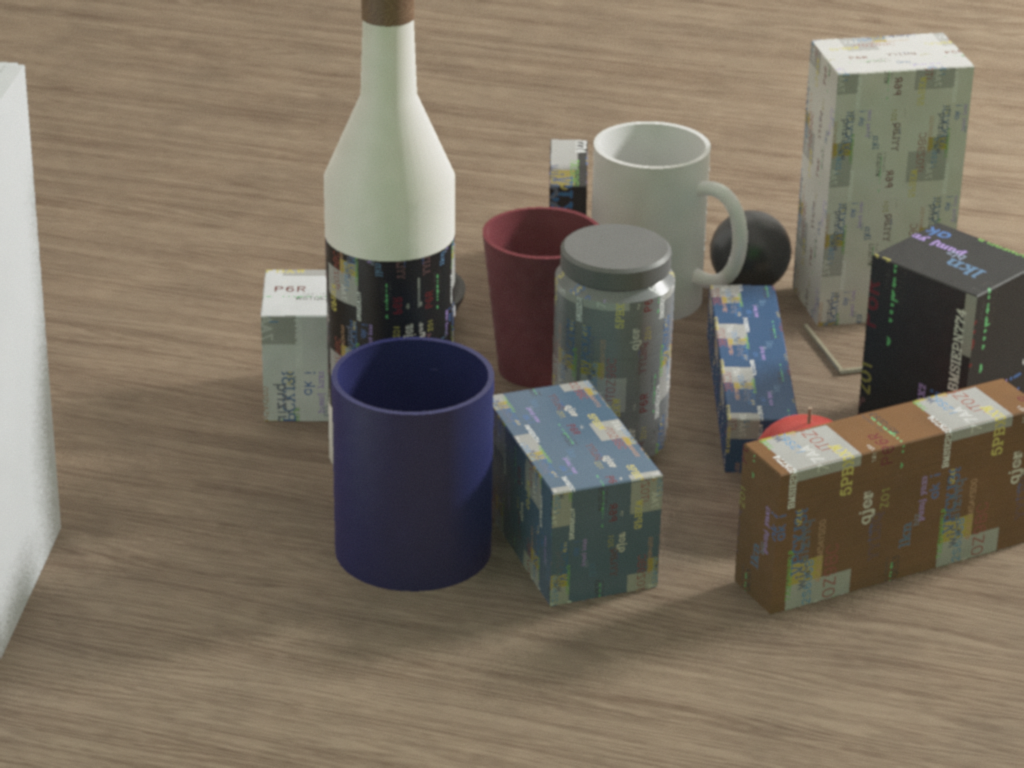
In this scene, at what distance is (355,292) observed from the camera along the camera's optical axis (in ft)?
4.949

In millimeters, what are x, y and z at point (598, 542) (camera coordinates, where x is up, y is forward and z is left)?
(-88, 1443, -48)

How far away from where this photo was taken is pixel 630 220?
5.655 feet

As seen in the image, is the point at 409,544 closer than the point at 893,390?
Yes

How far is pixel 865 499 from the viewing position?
1443mm

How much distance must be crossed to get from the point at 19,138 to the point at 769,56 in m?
0.951

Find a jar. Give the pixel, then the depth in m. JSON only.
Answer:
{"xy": [617, 324], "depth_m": 1.533}

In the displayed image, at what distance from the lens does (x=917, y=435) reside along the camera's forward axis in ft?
4.741

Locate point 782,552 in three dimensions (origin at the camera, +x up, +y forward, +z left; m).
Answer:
(-0.093, 1.431, -0.149)

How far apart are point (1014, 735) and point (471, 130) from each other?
0.838 meters

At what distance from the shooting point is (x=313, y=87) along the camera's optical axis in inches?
83.18

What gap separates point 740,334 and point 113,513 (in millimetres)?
416

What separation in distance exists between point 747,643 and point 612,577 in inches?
3.41

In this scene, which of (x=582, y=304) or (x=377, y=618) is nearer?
(x=377, y=618)

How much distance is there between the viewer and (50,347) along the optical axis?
1.713 m

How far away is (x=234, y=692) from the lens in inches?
54.21

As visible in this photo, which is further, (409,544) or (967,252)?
(967,252)

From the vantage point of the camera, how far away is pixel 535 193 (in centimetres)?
193.8
